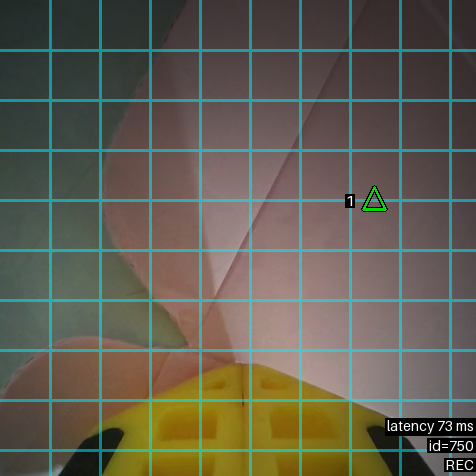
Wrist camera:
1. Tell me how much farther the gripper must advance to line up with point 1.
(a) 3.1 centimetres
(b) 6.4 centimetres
(a) 3.1 centimetres
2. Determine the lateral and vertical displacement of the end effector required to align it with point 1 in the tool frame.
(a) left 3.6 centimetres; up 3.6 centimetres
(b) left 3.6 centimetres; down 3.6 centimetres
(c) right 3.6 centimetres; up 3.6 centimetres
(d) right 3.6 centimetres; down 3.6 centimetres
(c) right 3.6 centimetres; up 3.6 centimetres
